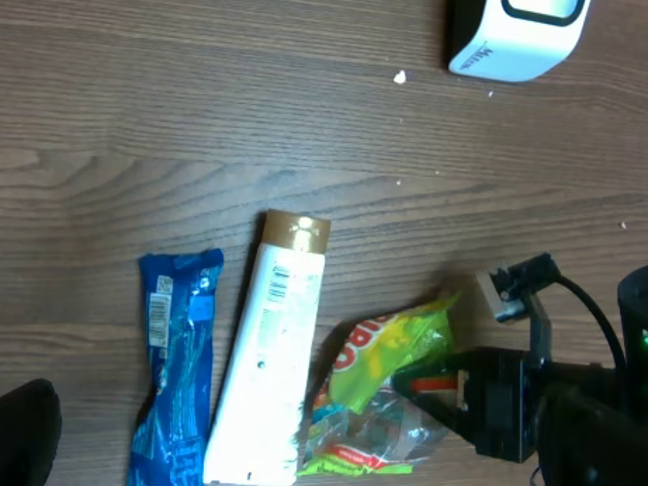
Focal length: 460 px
**Can you tell how far the spot at 548,200 is from the camera? Measure in cm.**
43.9 cm

**Tell me the distance from the viewpoint to the spot at 429,287. Measure in cm.**
40.2 cm

**Tell me whether the spot at 152,214 is closer to the camera than the spot at 574,184. Reply YES or NO.**
YES

**Find the real distance, not the image one, between the spot at 383,271 and the spot at 152,214. Measure in cm.**
19.1 cm

**Would you say the spot at 383,271 is behind the spot at 547,346, depth-wise, from the camera's view? Reply YES or NO.**
YES

